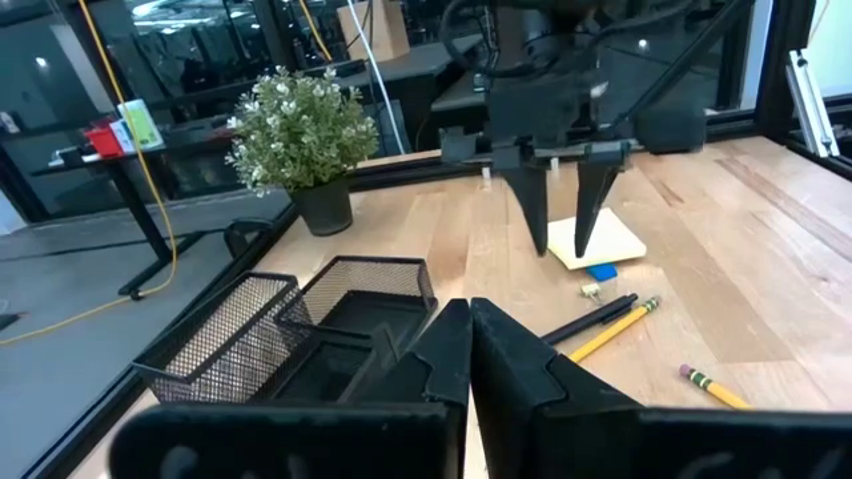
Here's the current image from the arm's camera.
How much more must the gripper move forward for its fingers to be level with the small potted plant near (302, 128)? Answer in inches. Something like 16.5 inches.
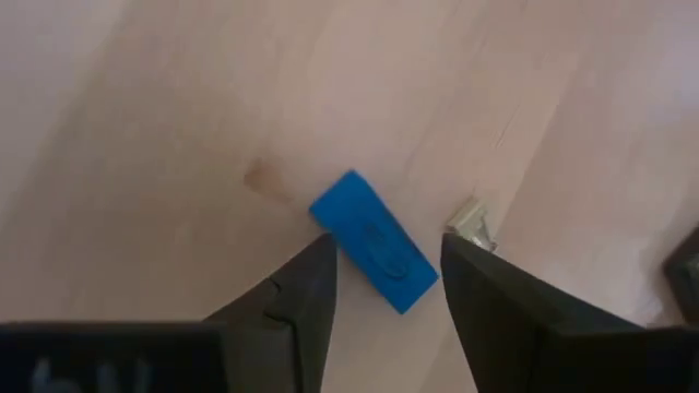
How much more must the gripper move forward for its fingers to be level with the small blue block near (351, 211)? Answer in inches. Something like 0.5 inches.
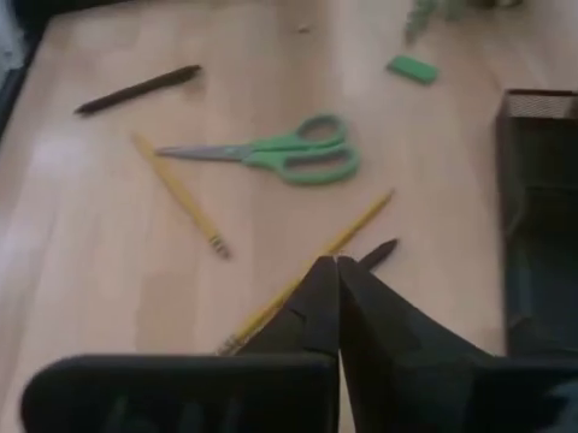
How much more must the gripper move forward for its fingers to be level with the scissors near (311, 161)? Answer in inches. Something like 9.8 inches.
